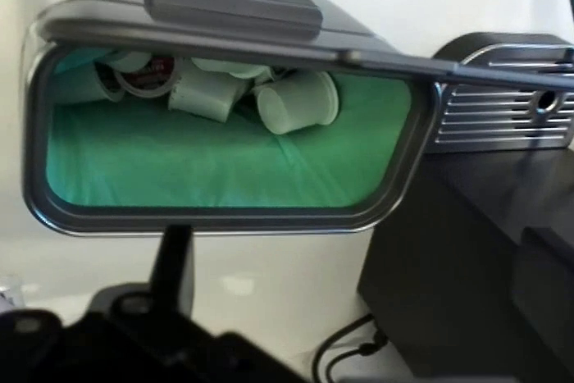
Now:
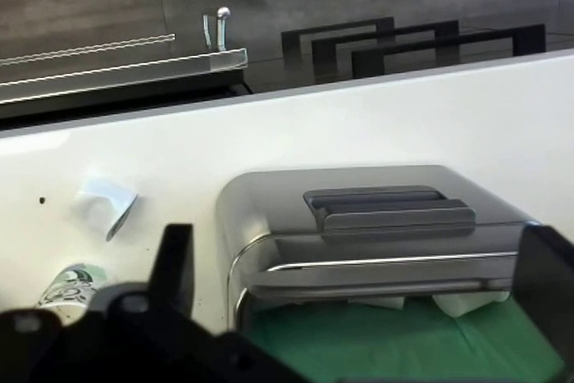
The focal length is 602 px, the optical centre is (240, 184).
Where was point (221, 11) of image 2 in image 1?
out of view
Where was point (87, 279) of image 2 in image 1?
out of view
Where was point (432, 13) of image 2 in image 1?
out of view
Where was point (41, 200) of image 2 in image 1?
out of view
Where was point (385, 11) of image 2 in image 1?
out of view
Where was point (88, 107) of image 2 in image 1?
out of view
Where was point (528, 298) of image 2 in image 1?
on the gripper
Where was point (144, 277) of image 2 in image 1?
out of view
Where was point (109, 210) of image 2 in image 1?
out of view
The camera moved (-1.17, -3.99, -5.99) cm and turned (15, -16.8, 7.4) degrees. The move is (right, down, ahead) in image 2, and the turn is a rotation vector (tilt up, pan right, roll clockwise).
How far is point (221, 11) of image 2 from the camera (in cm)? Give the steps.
In image 1: out of view, so can't triangulate
Depth ≈ 128.2 cm
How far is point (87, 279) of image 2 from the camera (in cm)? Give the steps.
In image 1: out of view, so can't triangulate
Depth ≈ 51.6 cm
